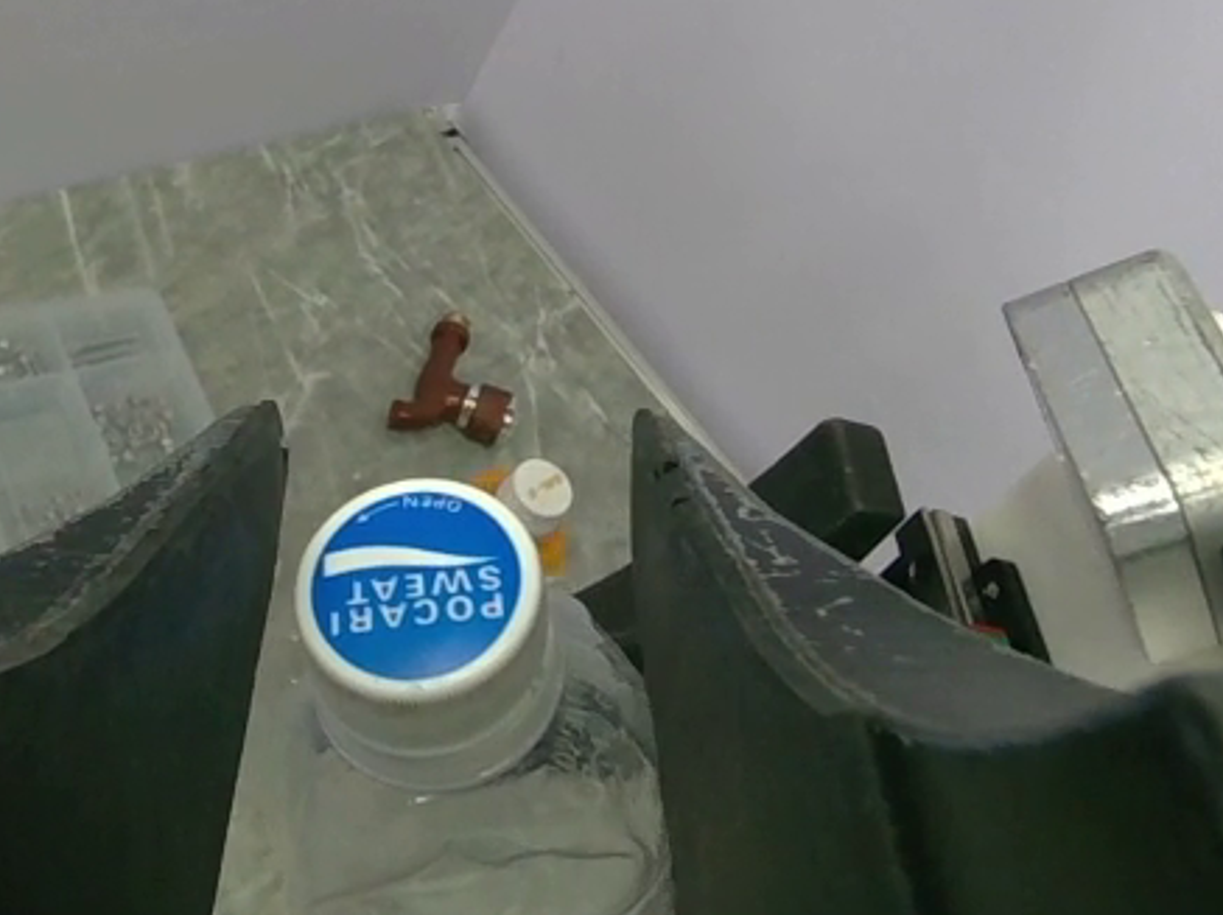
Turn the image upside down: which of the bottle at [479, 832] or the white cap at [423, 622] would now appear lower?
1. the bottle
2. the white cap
2. the white cap
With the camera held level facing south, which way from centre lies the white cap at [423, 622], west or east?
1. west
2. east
2. east
